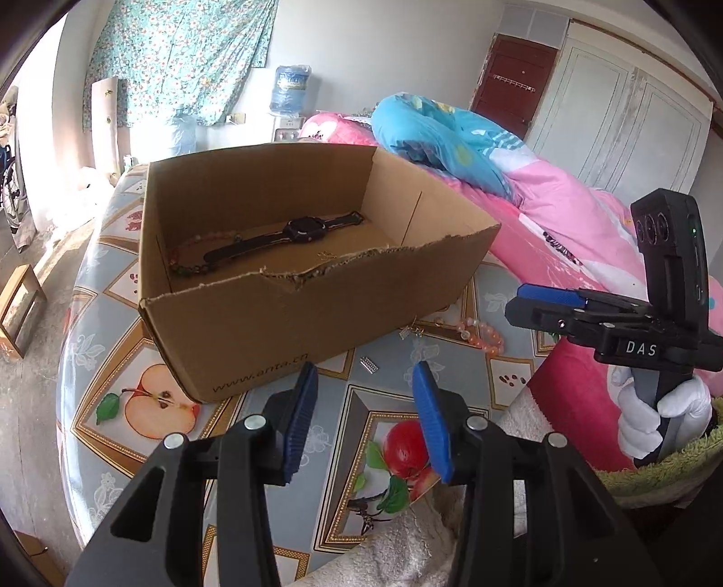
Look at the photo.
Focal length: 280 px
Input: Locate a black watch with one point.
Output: (x=302, y=228)
